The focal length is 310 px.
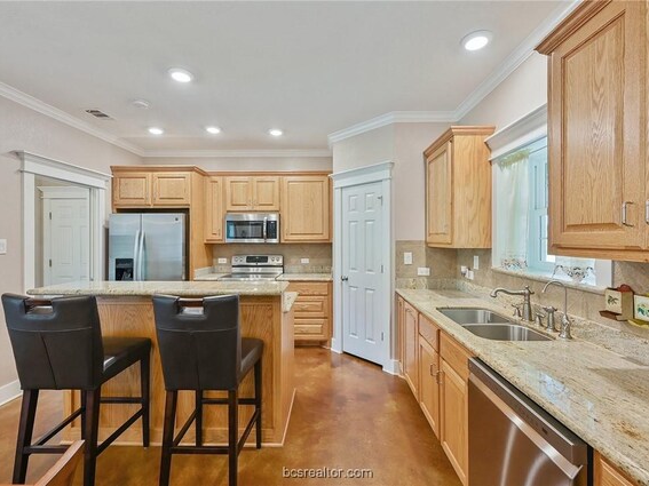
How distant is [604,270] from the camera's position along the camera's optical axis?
151cm

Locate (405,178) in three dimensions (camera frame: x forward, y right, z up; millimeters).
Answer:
(3269, 865, 682)

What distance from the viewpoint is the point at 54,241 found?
4144mm

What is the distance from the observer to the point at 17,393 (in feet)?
9.17

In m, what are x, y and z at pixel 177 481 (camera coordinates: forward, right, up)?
(1.81, -0.85, -1.39)

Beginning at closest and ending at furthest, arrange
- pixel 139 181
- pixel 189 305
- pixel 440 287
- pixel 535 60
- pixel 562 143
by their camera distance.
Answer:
pixel 562 143
pixel 189 305
pixel 535 60
pixel 440 287
pixel 139 181

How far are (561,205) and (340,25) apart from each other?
163cm

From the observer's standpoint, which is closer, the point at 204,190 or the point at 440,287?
the point at 440,287

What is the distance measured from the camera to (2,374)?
8.91 feet

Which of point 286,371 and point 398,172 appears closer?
point 286,371

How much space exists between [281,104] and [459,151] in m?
1.75

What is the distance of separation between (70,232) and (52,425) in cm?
265

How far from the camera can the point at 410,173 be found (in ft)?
10.7

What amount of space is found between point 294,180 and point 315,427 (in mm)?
3098

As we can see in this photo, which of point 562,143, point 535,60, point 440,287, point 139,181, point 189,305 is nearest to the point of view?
point 562,143

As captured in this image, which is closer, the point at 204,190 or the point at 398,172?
the point at 398,172

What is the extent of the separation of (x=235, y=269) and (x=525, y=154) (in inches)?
150

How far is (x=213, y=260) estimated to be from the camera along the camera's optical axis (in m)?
4.74

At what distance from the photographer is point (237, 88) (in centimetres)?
275

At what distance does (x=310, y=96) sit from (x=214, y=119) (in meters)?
1.24

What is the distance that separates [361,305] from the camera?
11.8 feet

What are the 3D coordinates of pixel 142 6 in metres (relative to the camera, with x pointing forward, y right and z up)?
(1.79, -1.05, 1.37)

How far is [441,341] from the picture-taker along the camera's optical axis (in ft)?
6.35
